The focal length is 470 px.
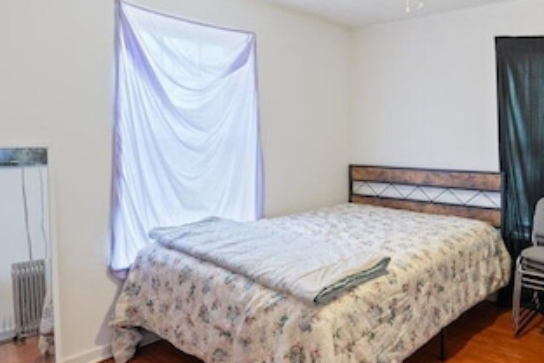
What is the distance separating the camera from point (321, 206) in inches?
178

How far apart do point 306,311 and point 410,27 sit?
120 inches

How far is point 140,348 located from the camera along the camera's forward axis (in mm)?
3408

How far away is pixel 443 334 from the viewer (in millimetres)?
2902

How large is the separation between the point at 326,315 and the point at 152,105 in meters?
1.97

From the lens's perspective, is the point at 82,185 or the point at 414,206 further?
the point at 414,206

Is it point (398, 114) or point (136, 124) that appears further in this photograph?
point (398, 114)

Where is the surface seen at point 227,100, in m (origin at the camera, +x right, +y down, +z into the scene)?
(-0.31, -0.64, 3.72)

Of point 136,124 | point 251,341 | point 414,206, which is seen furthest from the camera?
point 414,206

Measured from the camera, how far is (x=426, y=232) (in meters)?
3.15

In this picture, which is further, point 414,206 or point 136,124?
point 414,206

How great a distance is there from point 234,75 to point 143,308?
5.77ft

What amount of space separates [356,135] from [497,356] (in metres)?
2.52

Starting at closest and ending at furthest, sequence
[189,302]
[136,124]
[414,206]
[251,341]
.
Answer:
[251,341]
[189,302]
[136,124]
[414,206]

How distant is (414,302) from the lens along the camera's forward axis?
8.27 ft

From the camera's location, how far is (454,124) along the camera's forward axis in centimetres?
387

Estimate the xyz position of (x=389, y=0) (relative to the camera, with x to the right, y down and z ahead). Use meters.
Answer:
(0.97, -1.49, 3.63)

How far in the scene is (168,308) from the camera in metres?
2.97

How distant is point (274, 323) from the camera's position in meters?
2.21

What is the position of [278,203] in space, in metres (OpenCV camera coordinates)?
(0.09, 0.17, 4.16)

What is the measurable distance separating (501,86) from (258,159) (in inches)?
81.5

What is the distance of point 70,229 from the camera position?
3.13m

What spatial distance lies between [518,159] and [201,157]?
2455 millimetres
